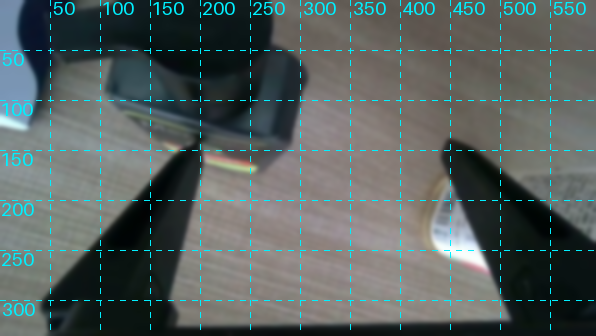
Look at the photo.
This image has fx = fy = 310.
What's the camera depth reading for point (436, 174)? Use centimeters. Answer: 22.6 cm
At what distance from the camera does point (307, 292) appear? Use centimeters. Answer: 19.2 cm
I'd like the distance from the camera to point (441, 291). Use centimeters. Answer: 21.9 cm
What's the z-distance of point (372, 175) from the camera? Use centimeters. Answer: 21.3 cm
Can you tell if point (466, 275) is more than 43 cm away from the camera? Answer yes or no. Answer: no
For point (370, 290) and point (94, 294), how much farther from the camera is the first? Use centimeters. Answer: 14.2 cm
